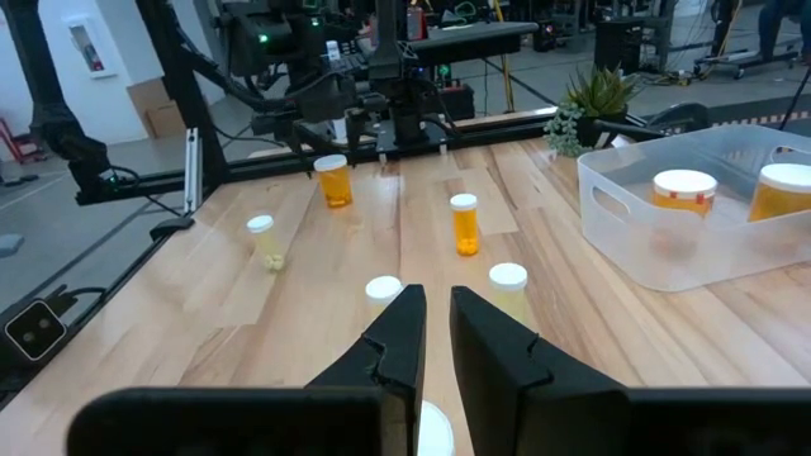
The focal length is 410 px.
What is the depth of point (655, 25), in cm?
342.0
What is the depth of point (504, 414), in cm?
6.8
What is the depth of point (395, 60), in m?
0.641
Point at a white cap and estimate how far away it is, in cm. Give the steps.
Location: (508, 272)
Endpoints: (489, 276), (526, 276)
Span in the image = 526 - 489 = 37 px
Real span: about 2.5 cm
Depth = focal length * real span / span in the image = 410 * 2.5 / 37 = 27.7 cm
